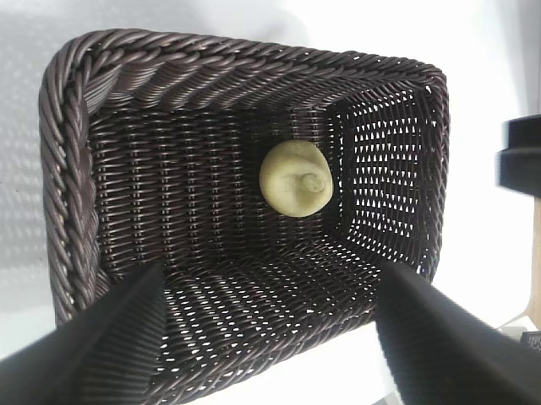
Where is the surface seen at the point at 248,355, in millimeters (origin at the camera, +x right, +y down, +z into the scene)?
(-15, 92, 244)

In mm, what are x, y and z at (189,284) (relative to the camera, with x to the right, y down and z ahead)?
(-60, 65, 302)

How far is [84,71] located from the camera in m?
0.180

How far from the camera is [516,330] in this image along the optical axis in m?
0.673

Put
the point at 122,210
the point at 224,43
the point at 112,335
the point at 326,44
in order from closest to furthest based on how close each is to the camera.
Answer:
1. the point at 112,335
2. the point at 224,43
3. the point at 122,210
4. the point at 326,44

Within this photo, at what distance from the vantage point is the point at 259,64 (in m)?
0.226

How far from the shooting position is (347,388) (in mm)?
472

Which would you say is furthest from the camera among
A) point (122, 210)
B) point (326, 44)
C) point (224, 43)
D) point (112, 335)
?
point (326, 44)

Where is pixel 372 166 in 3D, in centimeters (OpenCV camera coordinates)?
(8.1, -2.1, 36.9)

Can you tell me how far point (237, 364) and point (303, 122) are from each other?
20.3 cm

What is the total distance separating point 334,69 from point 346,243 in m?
0.175

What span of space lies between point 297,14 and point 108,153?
19.4 cm

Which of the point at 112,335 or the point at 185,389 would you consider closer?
the point at 112,335

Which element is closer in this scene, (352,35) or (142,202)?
(142,202)

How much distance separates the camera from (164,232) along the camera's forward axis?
1.001ft

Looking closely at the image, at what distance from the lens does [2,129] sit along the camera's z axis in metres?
0.253

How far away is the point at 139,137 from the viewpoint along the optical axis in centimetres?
28.9

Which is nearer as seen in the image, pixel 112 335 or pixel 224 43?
pixel 112 335

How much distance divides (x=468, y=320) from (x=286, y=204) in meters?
0.248

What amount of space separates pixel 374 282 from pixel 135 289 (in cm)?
26.5

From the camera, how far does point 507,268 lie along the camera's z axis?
638 mm

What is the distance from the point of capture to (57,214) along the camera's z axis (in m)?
0.184

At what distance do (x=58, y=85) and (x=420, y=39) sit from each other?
388 millimetres
